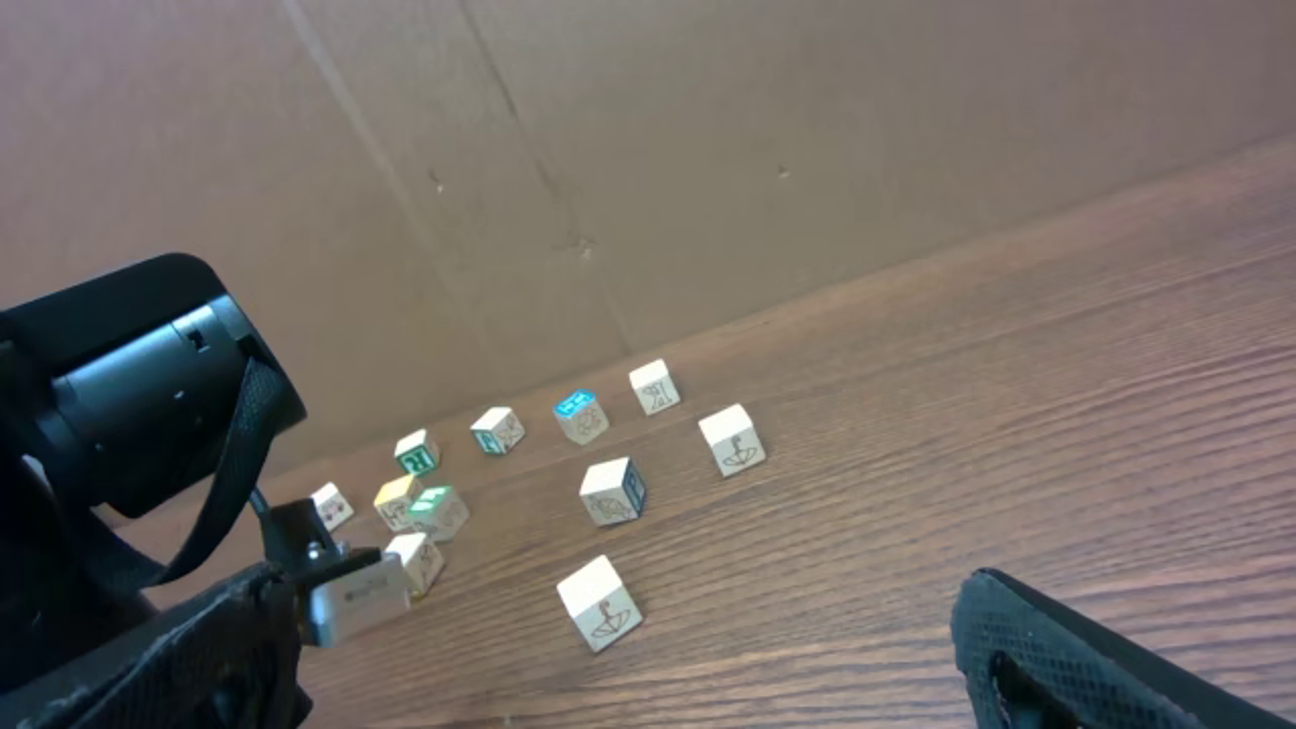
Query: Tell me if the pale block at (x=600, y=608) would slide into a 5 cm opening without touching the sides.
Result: yes
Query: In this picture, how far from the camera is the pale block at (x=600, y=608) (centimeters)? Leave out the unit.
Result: 33.1
